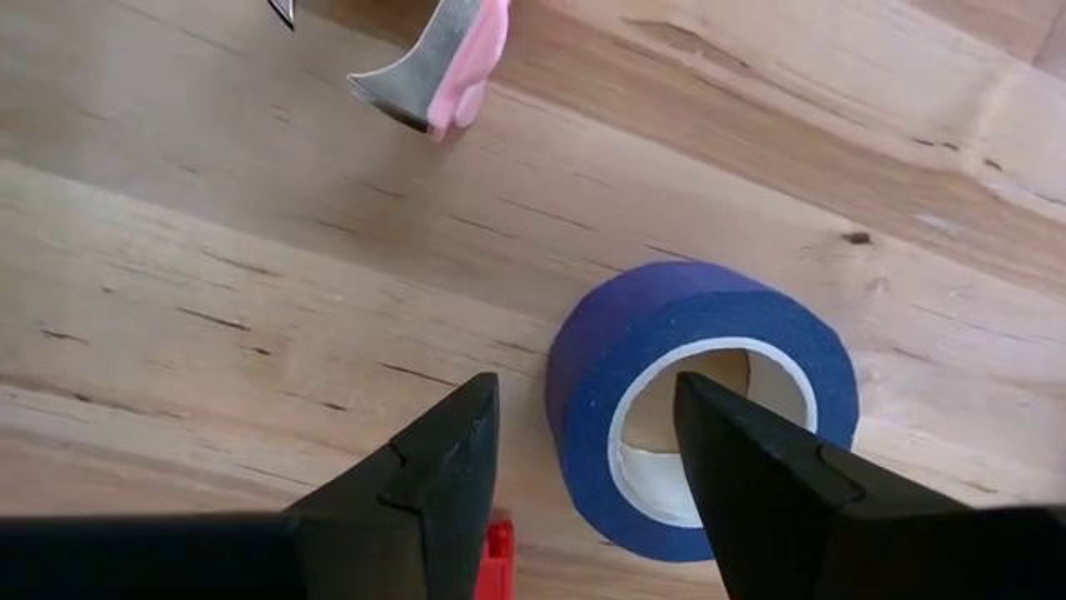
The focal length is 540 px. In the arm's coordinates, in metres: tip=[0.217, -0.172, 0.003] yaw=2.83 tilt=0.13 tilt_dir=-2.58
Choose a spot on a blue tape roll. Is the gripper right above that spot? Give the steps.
Blue tape roll: at (678, 309)
Where the gripper would land: (593, 393)
Offset right in the picture: about 0.012 m
Offset up in the picture: about 0.021 m
Picture right, in the arm's axes = (cos(yaw), sin(yaw)) = (cos(2.83), sin(2.83)) = (-0.952, 0.307)
Picture up, in the arm's axes = (-sin(yaw), cos(yaw)) = (-0.307, -0.952)
Move = offset right * picture right + offset up * picture up = 0.012 * (-0.952, 0.307) + 0.021 * (-0.307, -0.952) = (-0.018, -0.016) m
Goal = tip + move = (0.217, -0.172) + (-0.018, -0.016) = (0.199, -0.188) m
Distance to move = sqrt((-0.018)^2 + (-0.016)^2) = 0.024 m
Lined up (within 0.02 m)? 0.024 >= 0.02, so no
